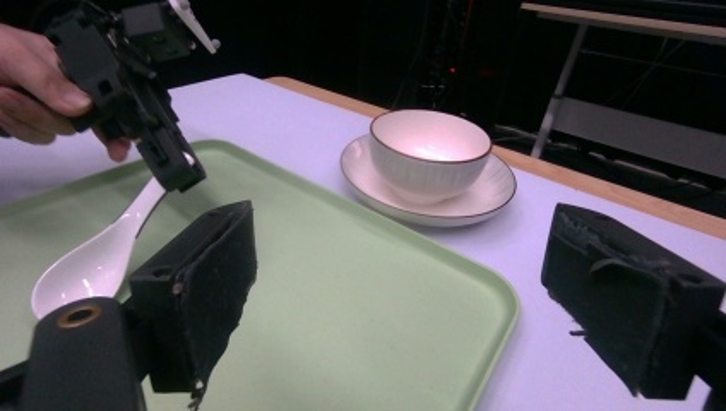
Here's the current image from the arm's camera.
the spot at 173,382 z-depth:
68 mm
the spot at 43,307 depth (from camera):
233 mm
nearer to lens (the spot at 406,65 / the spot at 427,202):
the spot at 427,202
